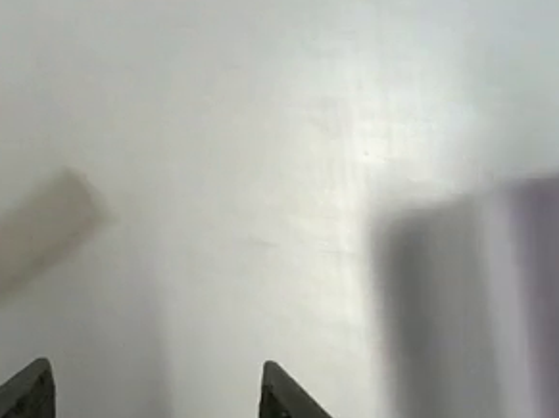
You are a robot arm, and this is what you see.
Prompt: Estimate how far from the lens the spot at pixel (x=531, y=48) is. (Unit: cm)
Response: Its depth is about 26.6 centimeters.

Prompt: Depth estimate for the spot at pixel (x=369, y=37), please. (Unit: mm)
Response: 263 millimeters from the camera.

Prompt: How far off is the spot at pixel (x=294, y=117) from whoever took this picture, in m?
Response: 0.259 meters or so.

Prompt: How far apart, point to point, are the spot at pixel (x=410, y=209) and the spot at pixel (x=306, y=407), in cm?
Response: 14.9 centimeters or so.

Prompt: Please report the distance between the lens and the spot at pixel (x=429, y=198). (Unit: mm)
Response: Roughly 260 millimeters from the viewpoint.

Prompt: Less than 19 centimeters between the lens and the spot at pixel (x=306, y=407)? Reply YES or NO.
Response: YES

